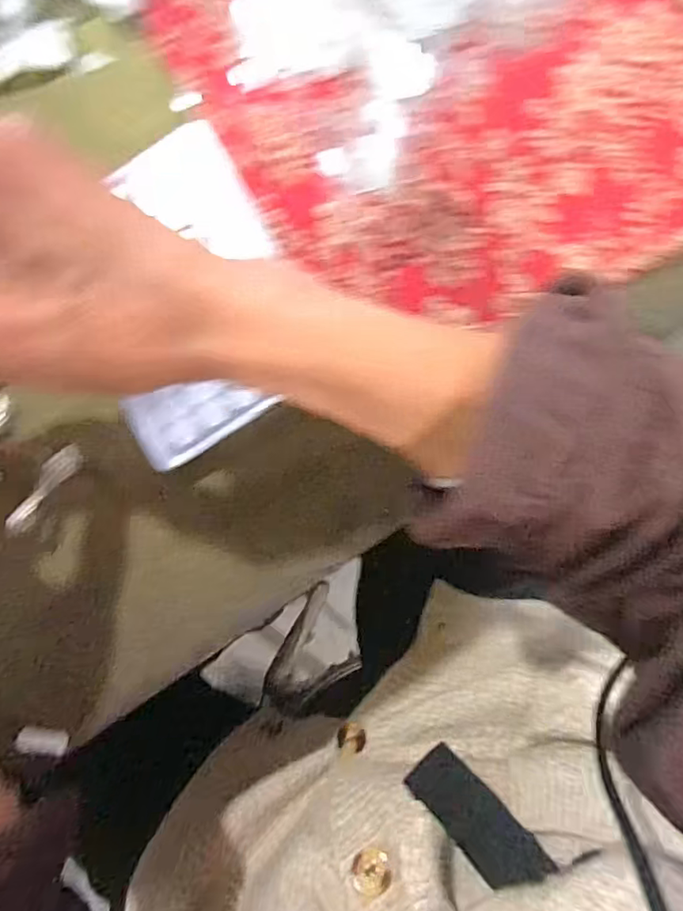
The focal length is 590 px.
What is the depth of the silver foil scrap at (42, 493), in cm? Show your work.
Edges: (77, 446), (6, 532)
True size ≈ 5.1 cm
Apparent size = √((77 − 6)² + (532 − 446)²) = 112 px
Depth = focal length × true size / apparent size = 590 × 5.1 / 112 = 26.9 cm
